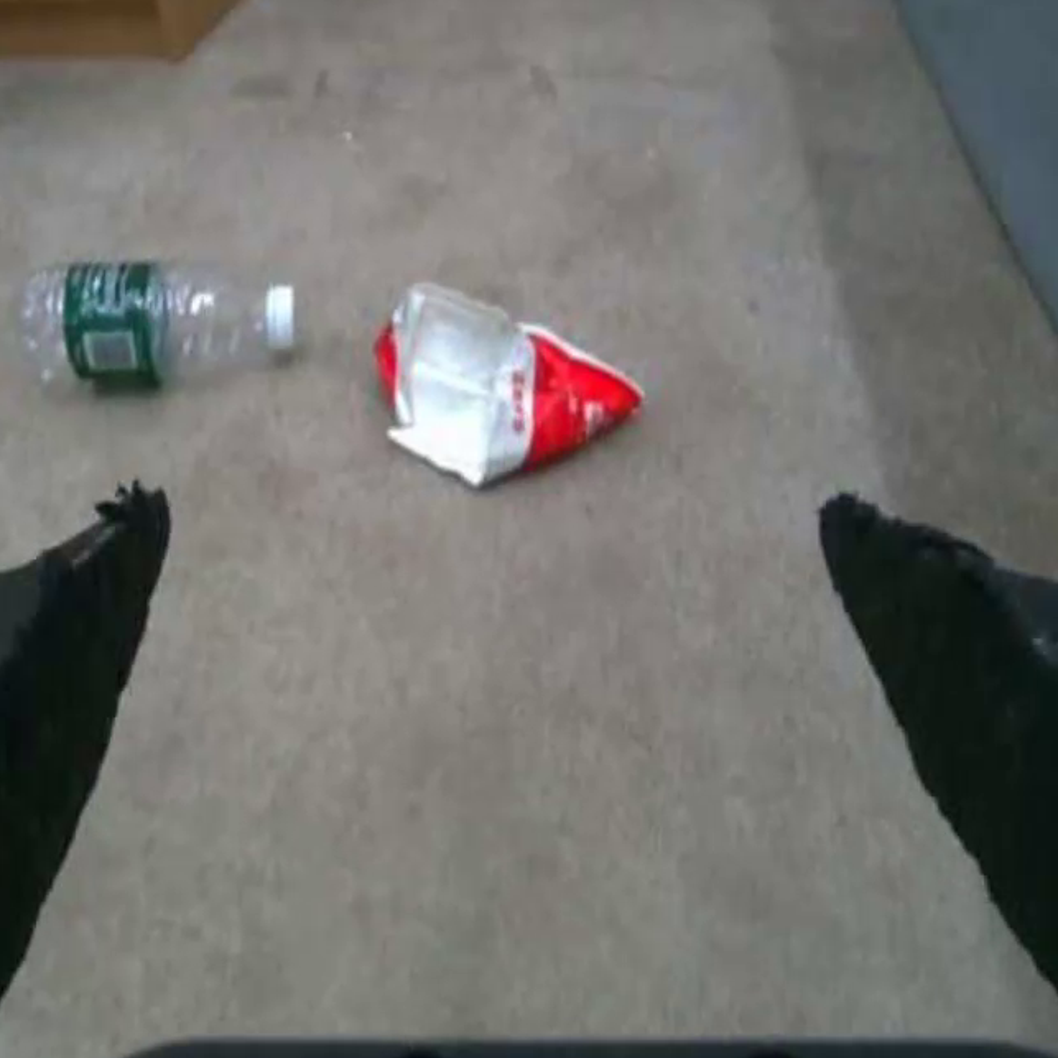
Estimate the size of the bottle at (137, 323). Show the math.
True size ≈ 17.6 cm
Edge pixels: (18, 323), (293, 323)
Size in the image = 293 − 18 = 275 px
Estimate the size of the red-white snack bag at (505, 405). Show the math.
True size ≈ 13.7 cm
Edge pixels: (377, 341), (582, 444)
Size in the image = √((582 − 377)² + (444 − 341)²) = 229 px
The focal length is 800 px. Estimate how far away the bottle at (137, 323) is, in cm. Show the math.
Distance from the camera = focal length × true size ÷ size in the image = 800 × 17.6 ÷ 275 = 51.2 cm
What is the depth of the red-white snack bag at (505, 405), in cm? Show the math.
Distance from the camera = focal length × true size ÷ size in the image = 800 × 13.7 ÷ 229 = 47.9 cm
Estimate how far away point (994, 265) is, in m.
0.572
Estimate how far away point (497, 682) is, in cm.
38.5
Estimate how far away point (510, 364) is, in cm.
45.4
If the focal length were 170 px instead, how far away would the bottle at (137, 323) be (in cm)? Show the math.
Distance from the camera = focal length × true size ÷ size in the image = 170 × 17.6 ÷ 275 = 10.9 cm
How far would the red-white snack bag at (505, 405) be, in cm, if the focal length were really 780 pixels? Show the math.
Distance from the camera = focal length × true size ÷ size in the image = 780 × 13.7 ÷ 229 = 46.7 cm
